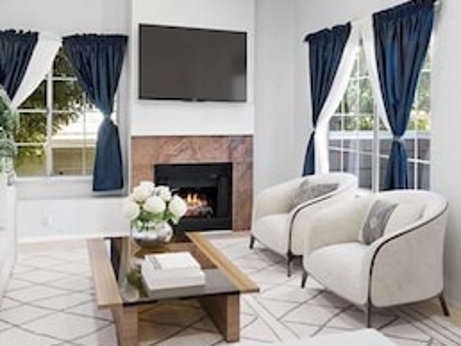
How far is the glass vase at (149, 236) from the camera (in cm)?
376.6
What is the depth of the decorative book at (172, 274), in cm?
310.4
